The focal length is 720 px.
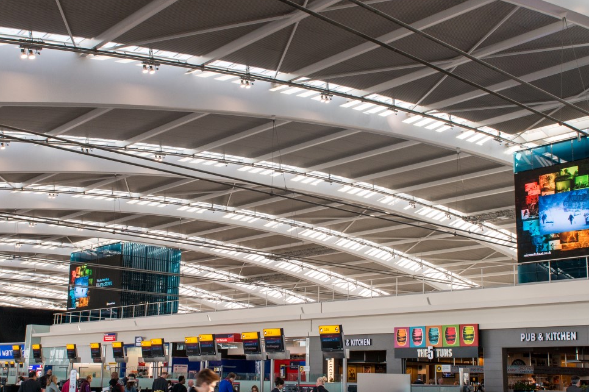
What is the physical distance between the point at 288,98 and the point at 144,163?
26.6ft

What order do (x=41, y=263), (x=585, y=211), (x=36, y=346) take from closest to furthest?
1. (x=585, y=211)
2. (x=36, y=346)
3. (x=41, y=263)

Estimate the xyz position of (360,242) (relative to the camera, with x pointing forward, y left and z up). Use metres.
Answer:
(40.41, -3.72, -2.61)

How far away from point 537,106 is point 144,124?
40.5 ft

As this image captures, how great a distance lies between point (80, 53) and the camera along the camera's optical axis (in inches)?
692

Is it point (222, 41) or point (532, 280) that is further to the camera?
point (532, 280)

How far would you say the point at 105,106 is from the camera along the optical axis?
18.3 metres

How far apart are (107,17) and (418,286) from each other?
21807 mm

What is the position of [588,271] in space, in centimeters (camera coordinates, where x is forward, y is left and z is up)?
(2251, -924, -238)

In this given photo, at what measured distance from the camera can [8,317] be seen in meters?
47.2

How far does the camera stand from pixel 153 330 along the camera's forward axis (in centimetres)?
3796

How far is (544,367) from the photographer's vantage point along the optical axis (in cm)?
2398

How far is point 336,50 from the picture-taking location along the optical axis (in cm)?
1785

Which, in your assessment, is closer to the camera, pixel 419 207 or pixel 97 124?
pixel 97 124

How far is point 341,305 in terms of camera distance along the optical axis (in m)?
28.7

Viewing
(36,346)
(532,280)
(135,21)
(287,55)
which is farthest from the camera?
(36,346)

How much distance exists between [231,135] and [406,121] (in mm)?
5718

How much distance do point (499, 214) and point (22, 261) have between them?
34.3 metres

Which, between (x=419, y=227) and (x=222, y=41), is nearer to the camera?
(x=222, y=41)

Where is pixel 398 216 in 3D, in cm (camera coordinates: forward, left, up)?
(3179, -459, -92)

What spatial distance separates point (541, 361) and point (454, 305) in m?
3.41

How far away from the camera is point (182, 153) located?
2555 centimetres

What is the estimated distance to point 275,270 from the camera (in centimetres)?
4829
